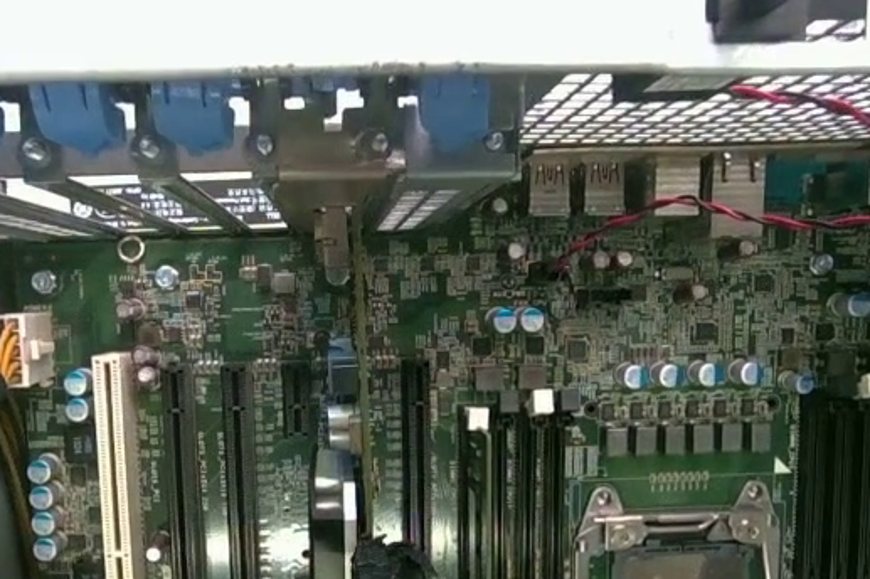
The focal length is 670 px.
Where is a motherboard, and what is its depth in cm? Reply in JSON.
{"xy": [559, 399], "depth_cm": 21.7}
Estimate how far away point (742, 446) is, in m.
0.24
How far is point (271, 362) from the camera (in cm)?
23.0
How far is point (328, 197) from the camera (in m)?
0.14
